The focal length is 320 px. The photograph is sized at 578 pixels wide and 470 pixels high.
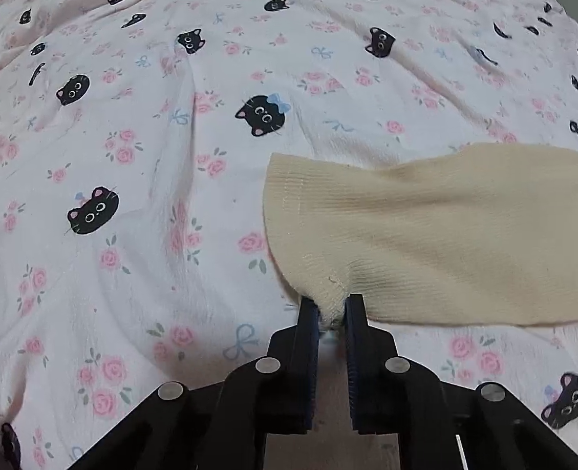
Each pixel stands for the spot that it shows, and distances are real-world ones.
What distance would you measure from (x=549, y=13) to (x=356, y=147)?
0.704 meters

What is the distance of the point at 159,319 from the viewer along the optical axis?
0.119m

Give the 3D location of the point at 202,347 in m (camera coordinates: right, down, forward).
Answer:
(-0.035, 0.044, 0.116)

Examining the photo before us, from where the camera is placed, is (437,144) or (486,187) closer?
(486,187)

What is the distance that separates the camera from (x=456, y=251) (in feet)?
0.423

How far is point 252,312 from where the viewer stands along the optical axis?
0.124 meters

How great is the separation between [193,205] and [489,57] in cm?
30.4

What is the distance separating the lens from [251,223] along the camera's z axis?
14.6cm

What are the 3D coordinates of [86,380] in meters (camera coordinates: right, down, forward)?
(-0.089, 0.062, 0.104)

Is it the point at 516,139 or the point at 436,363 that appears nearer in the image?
the point at 436,363

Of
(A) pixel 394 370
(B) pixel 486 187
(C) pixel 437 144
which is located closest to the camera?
(A) pixel 394 370

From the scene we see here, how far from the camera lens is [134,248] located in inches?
5.10

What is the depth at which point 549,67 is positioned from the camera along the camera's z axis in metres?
0.240

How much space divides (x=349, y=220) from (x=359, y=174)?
29 millimetres

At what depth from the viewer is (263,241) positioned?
0.141m

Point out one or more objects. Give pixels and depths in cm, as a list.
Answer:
- pink cat-print bedsheet (223, 83): 20.2 cm
- cream knit garment (479, 232): 13.4 cm

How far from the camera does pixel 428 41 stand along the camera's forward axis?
0.233 m

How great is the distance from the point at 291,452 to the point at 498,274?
11.9cm
